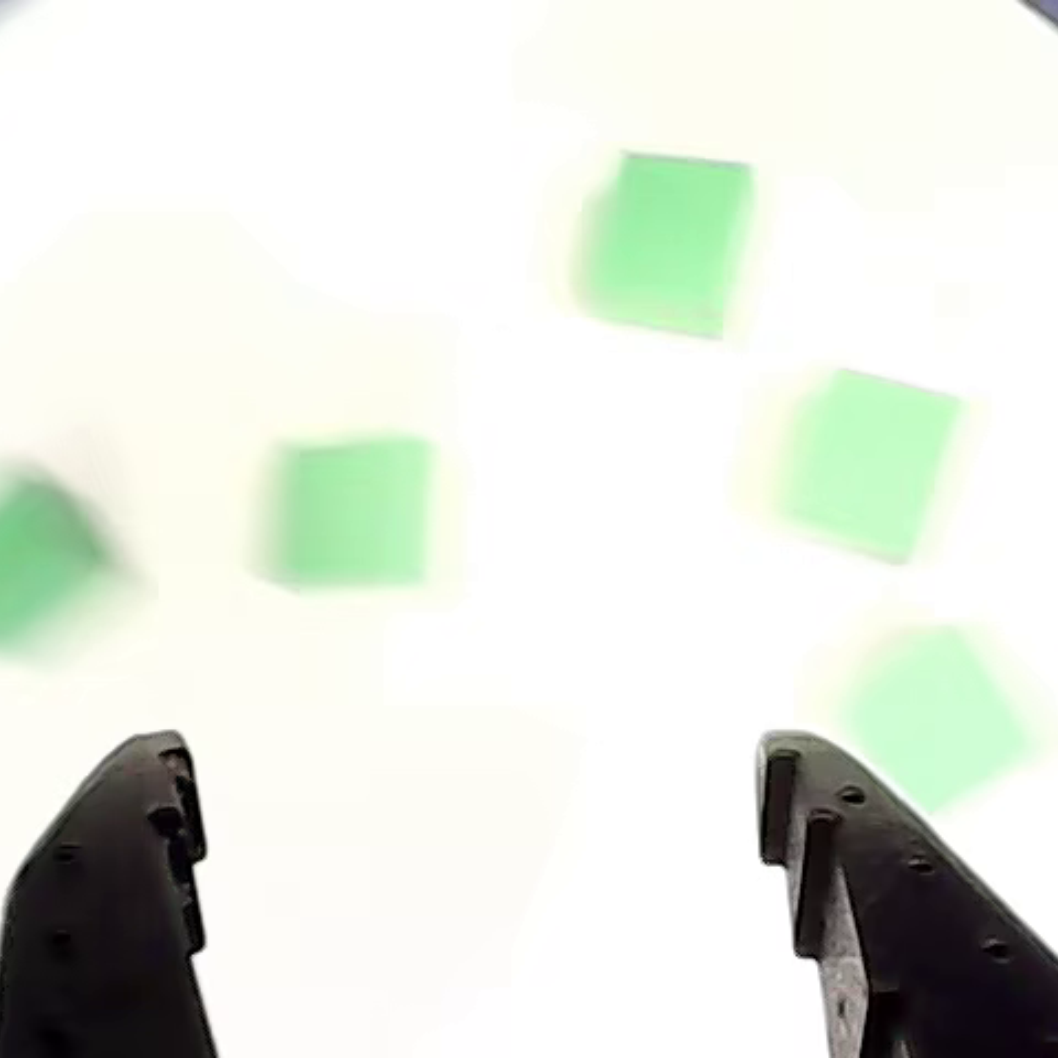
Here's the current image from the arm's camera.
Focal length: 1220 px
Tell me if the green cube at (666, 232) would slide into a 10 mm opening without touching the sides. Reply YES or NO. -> NO
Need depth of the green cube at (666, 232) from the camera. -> Its depth is about 189 mm.
